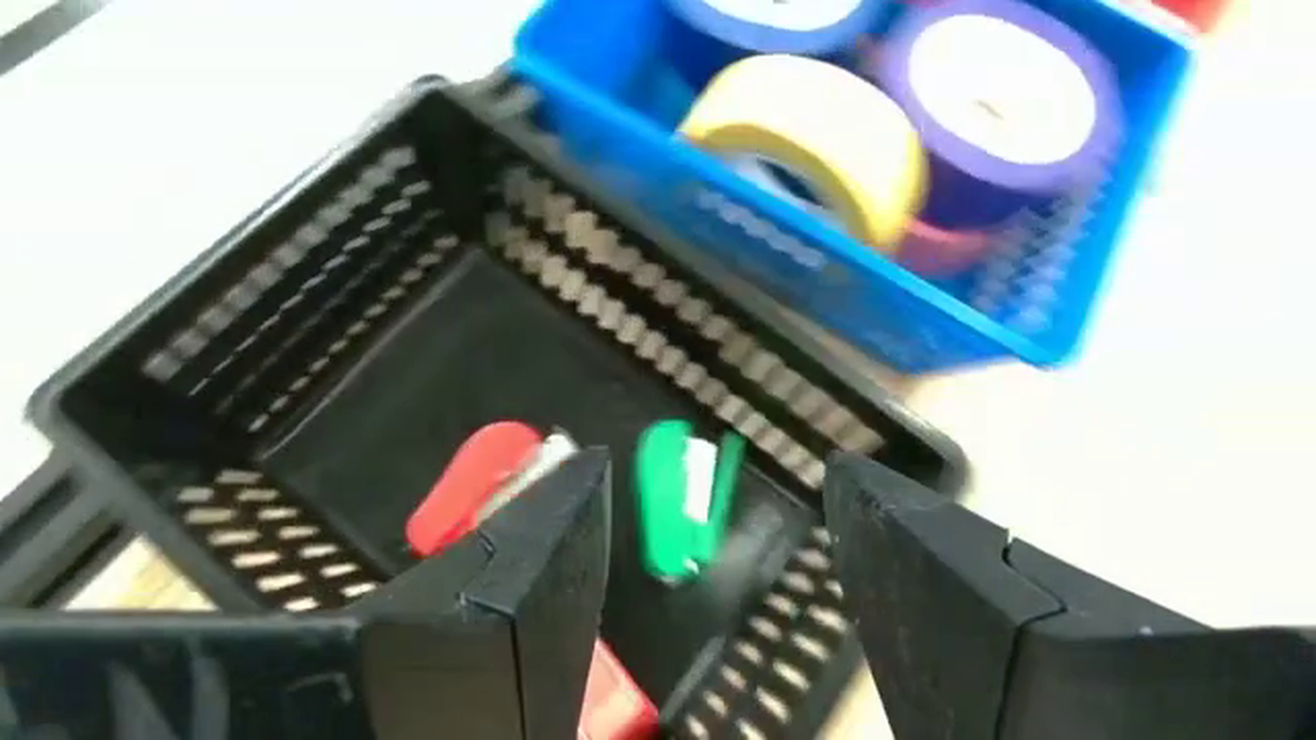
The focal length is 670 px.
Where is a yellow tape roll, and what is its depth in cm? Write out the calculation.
Location: (788, 112)
Opposite edges: (717, 76), (922, 194)
Size in the image = √((922 − 717)² + (194 − 76)²) = 237 px
Actual size ≈ 5.8 cm
Depth = focal length × actual size / size in the image = 670 × 5.8 / 237 = 16.4 cm
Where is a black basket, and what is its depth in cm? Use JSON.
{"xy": [441, 297], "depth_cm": 18.9}
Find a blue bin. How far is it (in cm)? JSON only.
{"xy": [597, 48], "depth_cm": 17.2}
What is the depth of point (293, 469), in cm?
16.9
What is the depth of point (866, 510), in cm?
8.9
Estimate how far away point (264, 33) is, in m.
0.222
